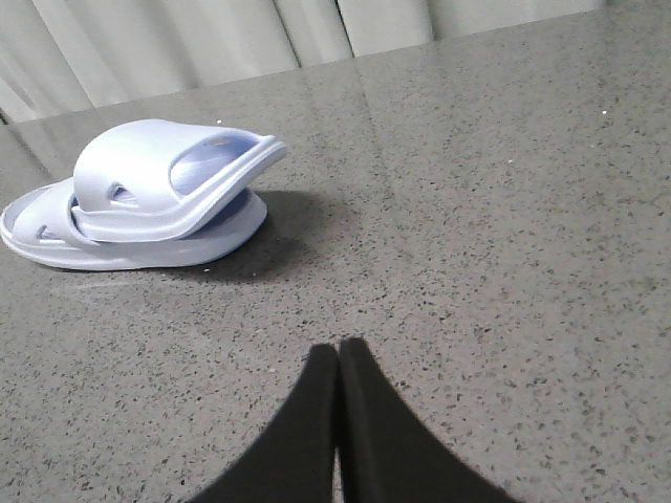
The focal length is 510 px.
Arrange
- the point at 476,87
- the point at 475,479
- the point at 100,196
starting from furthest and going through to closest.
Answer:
the point at 476,87
the point at 100,196
the point at 475,479

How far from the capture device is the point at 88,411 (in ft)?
0.923

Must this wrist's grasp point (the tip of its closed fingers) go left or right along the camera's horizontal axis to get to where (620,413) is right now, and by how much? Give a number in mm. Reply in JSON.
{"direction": "right", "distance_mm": 103}

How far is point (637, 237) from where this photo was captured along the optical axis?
0.255m

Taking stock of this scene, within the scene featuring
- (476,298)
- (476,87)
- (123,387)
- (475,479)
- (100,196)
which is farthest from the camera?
(476,87)

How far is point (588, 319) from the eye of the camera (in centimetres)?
22.7

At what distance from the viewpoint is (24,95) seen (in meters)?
0.847

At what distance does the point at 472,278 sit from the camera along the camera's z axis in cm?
26.8

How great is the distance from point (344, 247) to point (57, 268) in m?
0.255

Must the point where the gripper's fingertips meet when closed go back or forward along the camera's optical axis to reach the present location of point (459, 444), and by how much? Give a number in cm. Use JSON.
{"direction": "forward", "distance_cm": 8.3}

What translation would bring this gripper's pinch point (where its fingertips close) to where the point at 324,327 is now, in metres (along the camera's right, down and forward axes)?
(-0.009, 0.015, 0.157)

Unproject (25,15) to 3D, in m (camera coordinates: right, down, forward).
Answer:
(-0.442, -0.318, 0.727)

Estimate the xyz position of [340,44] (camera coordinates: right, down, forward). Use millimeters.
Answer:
(1, -230, 604)

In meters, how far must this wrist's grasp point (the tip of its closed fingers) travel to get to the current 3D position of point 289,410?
0.034

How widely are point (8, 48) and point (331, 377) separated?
89.4cm

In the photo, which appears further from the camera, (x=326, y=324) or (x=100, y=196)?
(x=100, y=196)

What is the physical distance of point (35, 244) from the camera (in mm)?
404

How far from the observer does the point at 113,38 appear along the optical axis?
0.701 m

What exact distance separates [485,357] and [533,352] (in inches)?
0.78

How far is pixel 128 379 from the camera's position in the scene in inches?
11.43

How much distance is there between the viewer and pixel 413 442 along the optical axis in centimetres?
7.4

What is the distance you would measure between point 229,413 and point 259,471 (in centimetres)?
19.3

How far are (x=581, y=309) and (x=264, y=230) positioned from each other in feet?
0.711

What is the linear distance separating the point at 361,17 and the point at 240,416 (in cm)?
47.0

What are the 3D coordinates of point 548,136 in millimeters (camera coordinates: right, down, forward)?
(141, -70, 349)

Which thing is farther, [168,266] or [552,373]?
[168,266]

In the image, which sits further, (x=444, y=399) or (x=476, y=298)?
(x=476, y=298)
